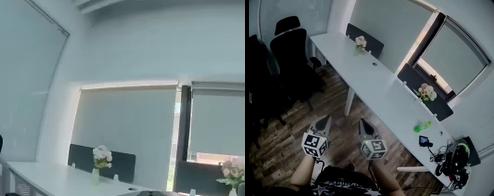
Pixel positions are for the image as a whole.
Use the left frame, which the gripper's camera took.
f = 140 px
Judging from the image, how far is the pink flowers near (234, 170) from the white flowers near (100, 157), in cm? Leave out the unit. 83
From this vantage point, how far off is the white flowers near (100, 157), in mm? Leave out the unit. 879
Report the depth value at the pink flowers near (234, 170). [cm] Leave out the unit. 54
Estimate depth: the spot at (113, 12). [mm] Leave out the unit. 2115
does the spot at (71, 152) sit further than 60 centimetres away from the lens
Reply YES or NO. YES
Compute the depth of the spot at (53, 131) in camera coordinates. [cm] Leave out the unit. 156
